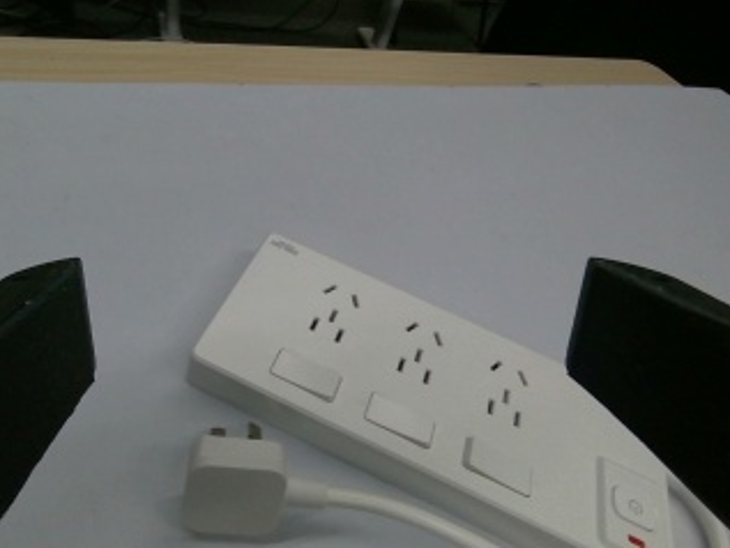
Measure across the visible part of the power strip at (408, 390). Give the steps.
Real size ≈ 21.2 cm
Edge pixels: (226, 299), (669, 521)
Size in pixels = √((669 − 226)² + (521 − 299)²) = 496 px
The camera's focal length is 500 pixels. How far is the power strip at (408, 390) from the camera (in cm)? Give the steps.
Distance = focal length × real size / size in pixels = 500 × 21.2 / 496 = 21.4 cm
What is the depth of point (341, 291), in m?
0.252
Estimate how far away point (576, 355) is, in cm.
9.4
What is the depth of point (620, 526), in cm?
20.1
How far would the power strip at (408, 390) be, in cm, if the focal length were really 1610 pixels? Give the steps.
Distance = focal length × real size / size in pixels = 1610 × 21.2 / 496 = 68.8 cm
